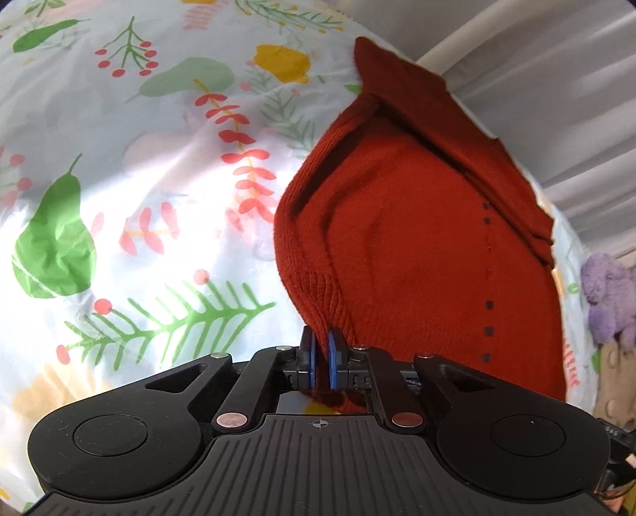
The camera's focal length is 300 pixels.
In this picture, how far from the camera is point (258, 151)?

20.6 centimeters

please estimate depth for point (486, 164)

36.4 centimeters

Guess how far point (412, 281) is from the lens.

22.5 centimeters

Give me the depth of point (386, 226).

23.2 centimeters

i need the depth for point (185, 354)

13.6 centimeters

